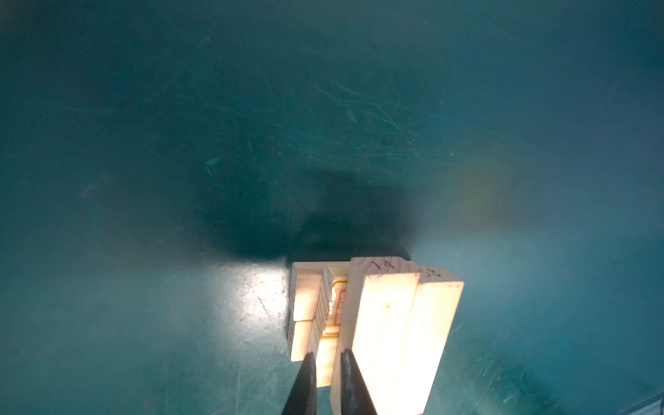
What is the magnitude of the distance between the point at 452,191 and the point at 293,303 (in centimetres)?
10.7

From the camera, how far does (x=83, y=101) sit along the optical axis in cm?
7.9

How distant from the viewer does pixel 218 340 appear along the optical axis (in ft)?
0.403

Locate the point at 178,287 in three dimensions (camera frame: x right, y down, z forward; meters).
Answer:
(-0.070, 0.026, 0.108)

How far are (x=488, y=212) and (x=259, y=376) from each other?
0.171 meters

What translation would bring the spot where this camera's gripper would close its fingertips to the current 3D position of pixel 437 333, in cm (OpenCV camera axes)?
(5.0, -0.6, 1.0)

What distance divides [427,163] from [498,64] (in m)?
0.056

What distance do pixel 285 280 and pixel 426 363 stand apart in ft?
0.252

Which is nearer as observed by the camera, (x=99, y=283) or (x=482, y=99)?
(x=99, y=283)

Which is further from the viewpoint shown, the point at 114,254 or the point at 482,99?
the point at 482,99

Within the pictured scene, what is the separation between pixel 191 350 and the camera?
0.394 ft

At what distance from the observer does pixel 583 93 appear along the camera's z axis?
0.139m

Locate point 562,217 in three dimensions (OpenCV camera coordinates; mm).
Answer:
(173, -7, 171)

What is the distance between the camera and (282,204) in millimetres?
110

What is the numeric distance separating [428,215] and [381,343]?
7.4 centimetres

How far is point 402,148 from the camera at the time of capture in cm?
11.8

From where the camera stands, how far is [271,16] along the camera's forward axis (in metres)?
0.086

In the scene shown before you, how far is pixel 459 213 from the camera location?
0.142m

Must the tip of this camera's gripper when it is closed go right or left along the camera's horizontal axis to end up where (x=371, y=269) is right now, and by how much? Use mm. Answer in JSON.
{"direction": "right", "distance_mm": 18}

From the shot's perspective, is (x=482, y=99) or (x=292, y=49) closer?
(x=292, y=49)

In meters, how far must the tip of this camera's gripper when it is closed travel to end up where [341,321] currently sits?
0.017

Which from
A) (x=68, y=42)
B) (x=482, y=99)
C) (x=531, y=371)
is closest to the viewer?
(x=68, y=42)

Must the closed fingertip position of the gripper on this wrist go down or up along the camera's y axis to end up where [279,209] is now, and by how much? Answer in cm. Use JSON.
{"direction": "up", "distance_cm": 5.8}

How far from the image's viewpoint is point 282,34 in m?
0.089

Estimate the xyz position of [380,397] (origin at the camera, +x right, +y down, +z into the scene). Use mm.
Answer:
(24, 73, 106)

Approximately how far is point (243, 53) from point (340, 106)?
42 mm

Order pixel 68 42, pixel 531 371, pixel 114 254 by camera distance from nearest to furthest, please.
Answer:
pixel 68 42 → pixel 114 254 → pixel 531 371
